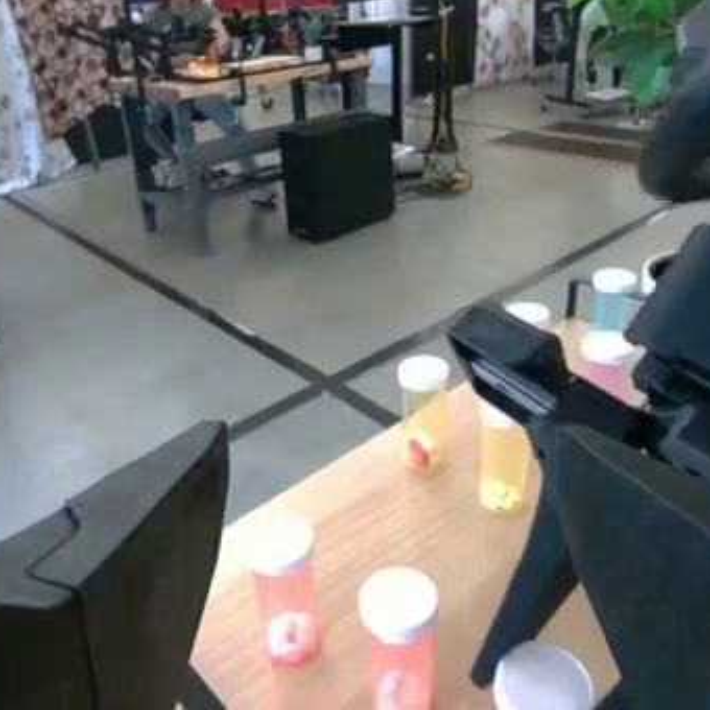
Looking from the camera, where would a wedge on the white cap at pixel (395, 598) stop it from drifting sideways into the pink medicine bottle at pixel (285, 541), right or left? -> Left.
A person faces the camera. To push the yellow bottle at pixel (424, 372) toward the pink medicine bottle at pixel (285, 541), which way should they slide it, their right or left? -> Right.
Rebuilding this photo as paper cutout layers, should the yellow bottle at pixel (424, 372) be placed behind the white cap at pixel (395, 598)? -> Yes.
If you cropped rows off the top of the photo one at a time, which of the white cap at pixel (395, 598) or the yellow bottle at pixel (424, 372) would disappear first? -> The yellow bottle.
